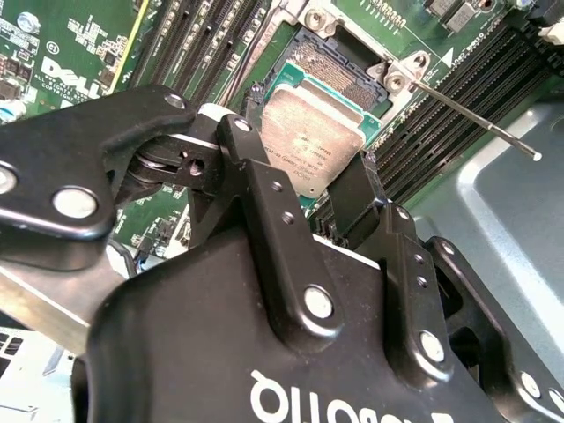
Find out if the cpu @ (313, 132) is farther than 6 centimeters from the camera
yes
Depth to the point at (330, 143), please. (Unit: cm)
about 14.6 centimeters
So how far away from us is the open socket @ (339, 75) in this picture in cm?
about 15.6 centimeters
closest to cam between the point at (139, 323) and the point at (537, 387)?
the point at (139, 323)
Give me the range from the camera to the point at (52, 328). (Unit: cm)
about 6.0 centimeters
Checking: how far is the point at (463, 34) from my camera right now in cm?
about 14.8 centimeters
Could you check if the point at (145, 126) is closer to the camera than 4 centimeters?
no
